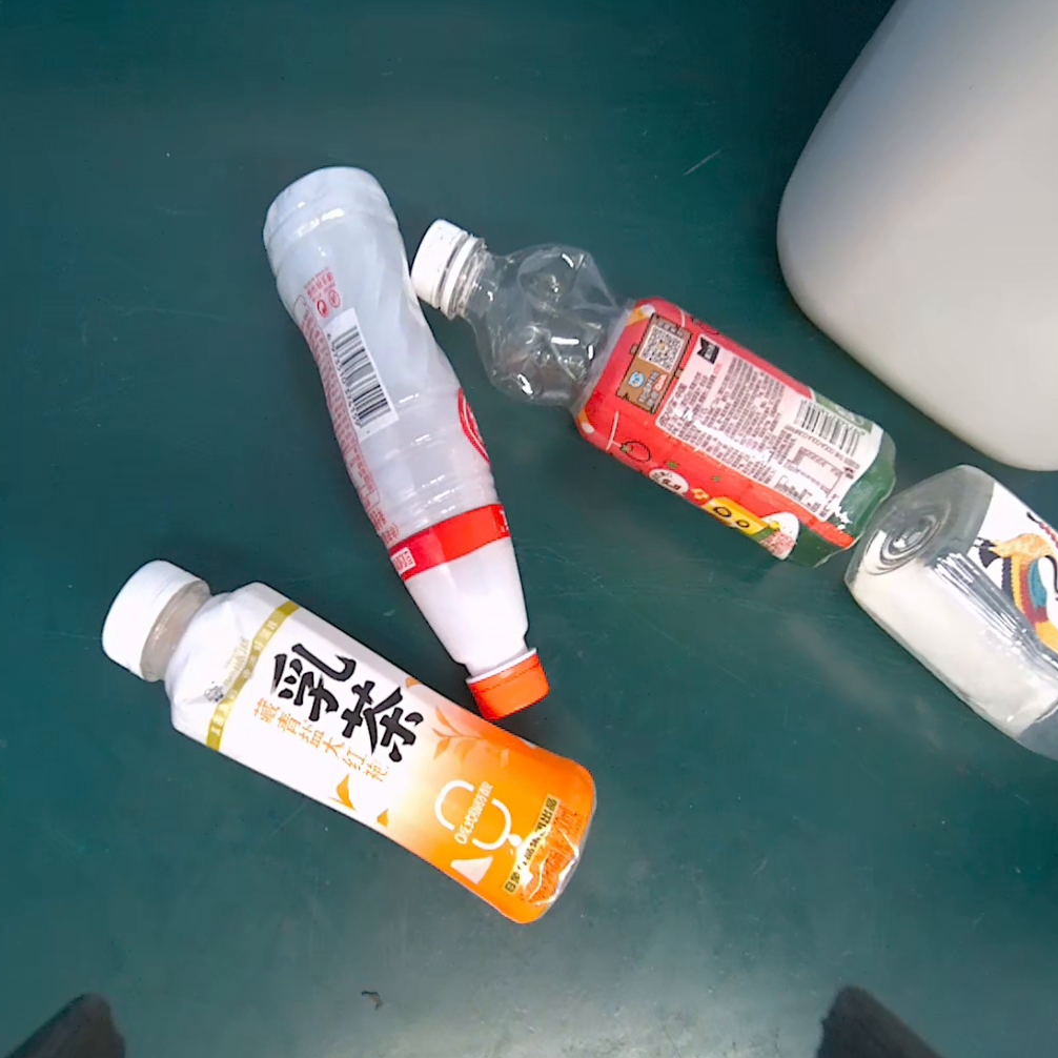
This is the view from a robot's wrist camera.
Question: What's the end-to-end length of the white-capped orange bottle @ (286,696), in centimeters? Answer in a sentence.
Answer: The estimated length of the white-capped orange bottle @ (286,696) is 18.5cm.

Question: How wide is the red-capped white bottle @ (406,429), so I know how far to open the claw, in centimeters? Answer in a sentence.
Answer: A gripper closing on the red-capped white bottle @ (406,429) needs an opening of about 5.2cm.

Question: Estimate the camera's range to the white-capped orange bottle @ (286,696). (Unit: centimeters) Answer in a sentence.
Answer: The white-capped orange bottle @ (286,696) is at a depth of 24.4cm.

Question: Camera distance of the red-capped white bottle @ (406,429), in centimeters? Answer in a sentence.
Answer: The red-capped white bottle @ (406,429) has a depth from the camera of 26.4cm.

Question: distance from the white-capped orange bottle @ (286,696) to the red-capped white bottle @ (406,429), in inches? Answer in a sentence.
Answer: The vector from the white-capped orange bottle @ (286,696) to the red-capped white bottle @ (406,429) has a length of 4.0in.

